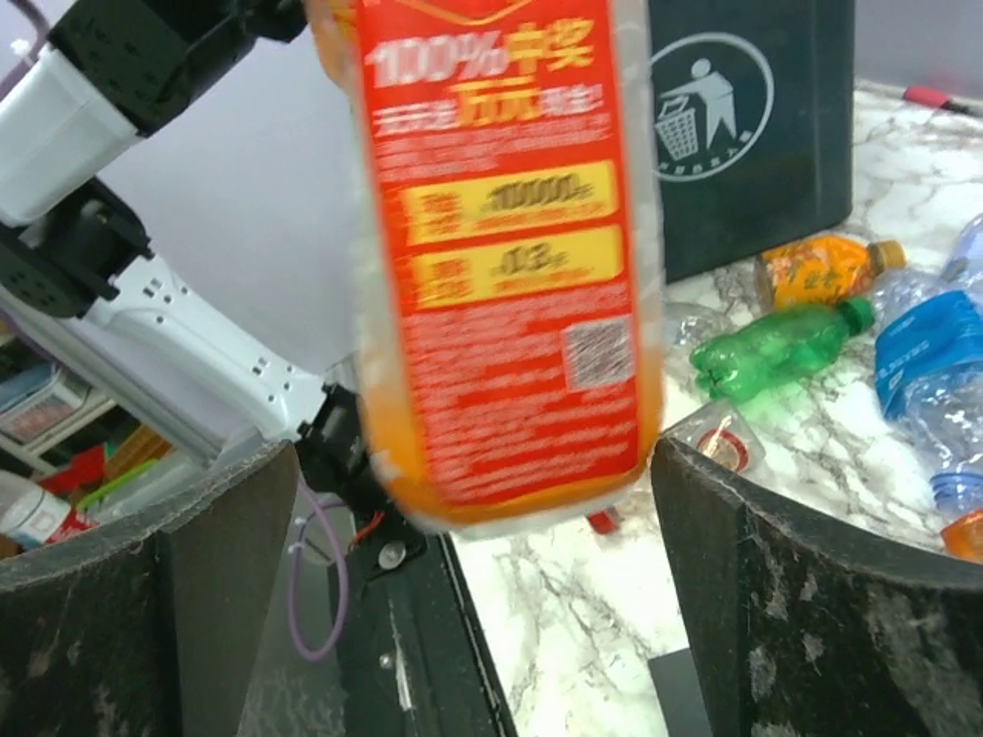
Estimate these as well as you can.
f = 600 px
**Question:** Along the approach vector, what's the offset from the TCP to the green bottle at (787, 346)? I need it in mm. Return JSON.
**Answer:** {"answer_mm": 251}

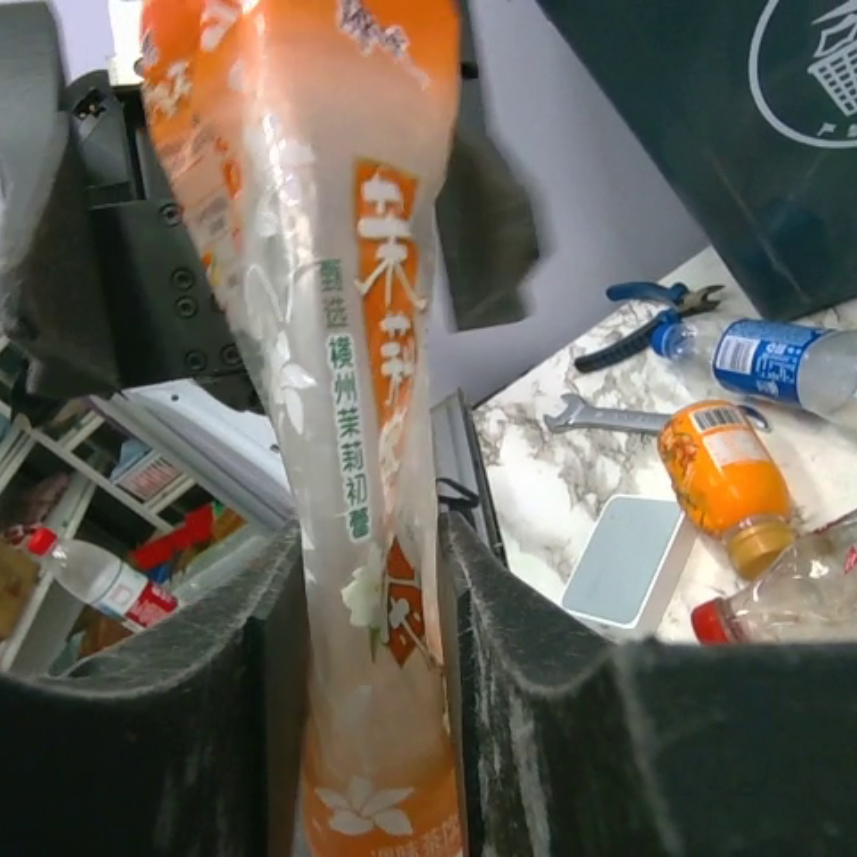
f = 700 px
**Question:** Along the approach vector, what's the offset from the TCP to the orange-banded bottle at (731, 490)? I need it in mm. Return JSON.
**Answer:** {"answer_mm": 170}

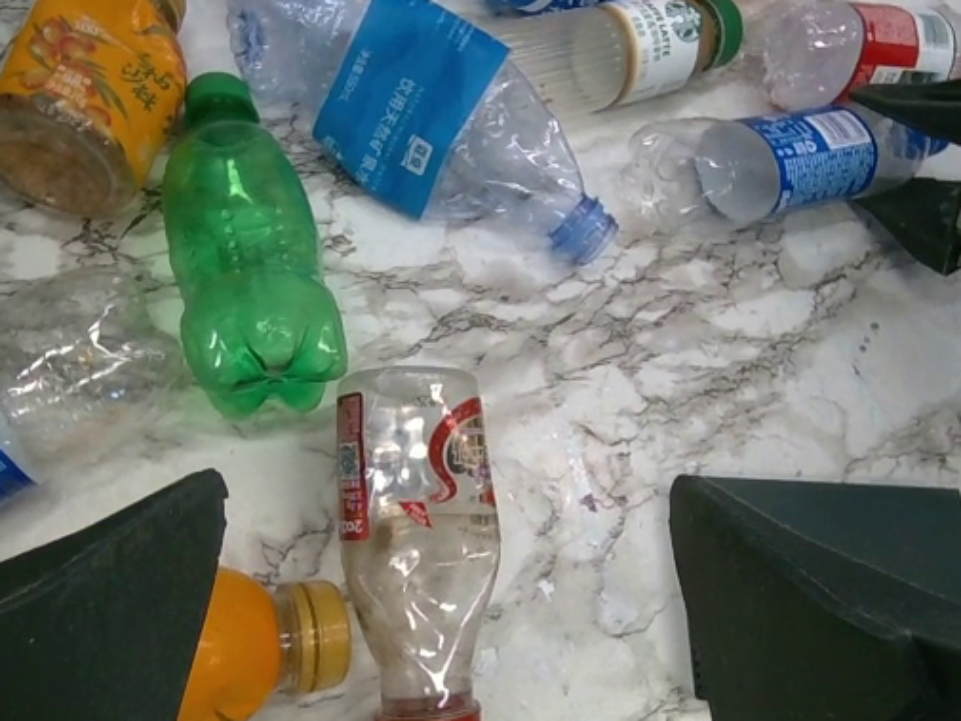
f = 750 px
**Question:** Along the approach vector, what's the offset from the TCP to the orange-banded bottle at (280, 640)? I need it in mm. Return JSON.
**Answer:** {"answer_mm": 19}

